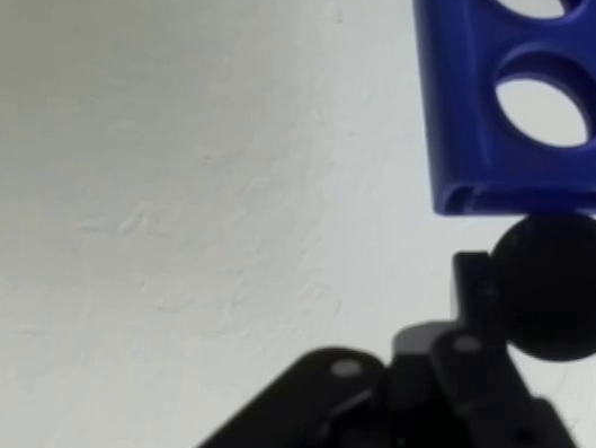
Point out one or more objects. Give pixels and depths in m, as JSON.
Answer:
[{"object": "black chip", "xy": [561, 308], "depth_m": 0.155}]

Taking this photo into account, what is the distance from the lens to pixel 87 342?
265 mm

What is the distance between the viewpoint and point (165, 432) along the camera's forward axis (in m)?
0.266

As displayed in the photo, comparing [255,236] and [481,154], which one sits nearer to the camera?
[481,154]

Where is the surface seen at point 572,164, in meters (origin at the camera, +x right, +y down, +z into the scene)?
(0.055, -0.012, 0.160)

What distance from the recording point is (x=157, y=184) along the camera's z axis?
290 mm

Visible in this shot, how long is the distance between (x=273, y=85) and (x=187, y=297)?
91 millimetres

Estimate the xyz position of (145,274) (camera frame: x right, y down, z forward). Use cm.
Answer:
(-4.8, 1.6, 27.9)

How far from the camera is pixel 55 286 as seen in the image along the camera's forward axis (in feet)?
0.872

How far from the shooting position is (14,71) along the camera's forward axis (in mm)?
280

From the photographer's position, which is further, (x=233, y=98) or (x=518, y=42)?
(x=233, y=98)

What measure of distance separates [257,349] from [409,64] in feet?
0.478

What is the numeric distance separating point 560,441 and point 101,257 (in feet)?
0.669

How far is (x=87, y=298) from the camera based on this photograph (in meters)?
0.269

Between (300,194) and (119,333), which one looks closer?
(119,333)

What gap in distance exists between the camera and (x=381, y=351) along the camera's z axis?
1.021 feet

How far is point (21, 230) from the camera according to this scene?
0.873 ft
